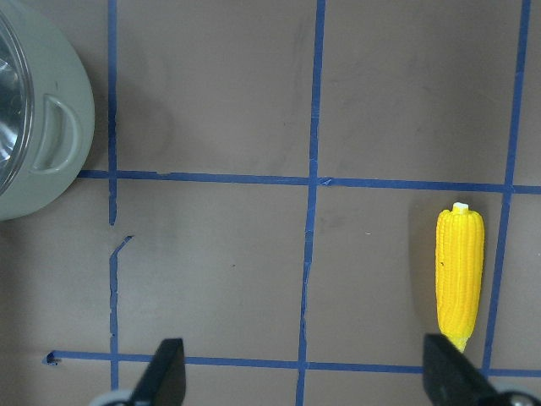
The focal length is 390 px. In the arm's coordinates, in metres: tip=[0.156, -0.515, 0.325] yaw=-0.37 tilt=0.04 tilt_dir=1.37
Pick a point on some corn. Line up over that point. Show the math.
Corn: at (459, 228)
Where the gripper would land: (286, 234)
Error right in the picture ≈ 0.191 m
Error up in the picture ≈ 0.011 m
Picture right, in the arm's axes = (cos(yaw), sin(yaw)) = (cos(-0.37), sin(-0.37)) = (0.932, -0.362)
Picture up, in the arm's axes = (-sin(yaw), cos(yaw)) = (0.362, 0.932)
Move = error right × picture right + error up × picture up = 0.191 × (0.932, -0.362) + 0.011 × (0.362, 0.932) = (0.182, -0.059) m
New position = tip + move = (0.156, -0.515) + (0.182, -0.059) = (0.338, -0.574) m
Length of the move = √(0.182² + (-0.059)²) = 0.191 m
Lined up to begin with (within 0.02 m)? 0.191 ≥ 0.02, so no
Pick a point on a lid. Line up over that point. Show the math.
Lid: at (10, 124)
Where the gripper would land: (286, 234)
Error right in the picture ≈ -0.296 m
Error up in the picture ≈ 0.134 m
Picture right, in the arm's axes = (cos(yaw), sin(yaw)) = (cos(-0.37), sin(-0.37)) = (0.932, -0.362)
Picture up, in the arm's axes = (-sin(yaw), cos(yaw)) = (0.362, 0.932)
Move = error right × picture right + error up × picture up = -0.296 × (0.932, -0.362) + 0.134 × (0.362, 0.932) = (-0.227, 0.232) m
New position = tip + move = (0.156, -0.515) + (-0.227, 0.232) = (-0.071, -0.283) m
Length of the move = √((-0.227)² + 0.232²) = 0.325 m
Lined up to begin with (within 0.02 m)? 0.325 ≥ 0.02, so no
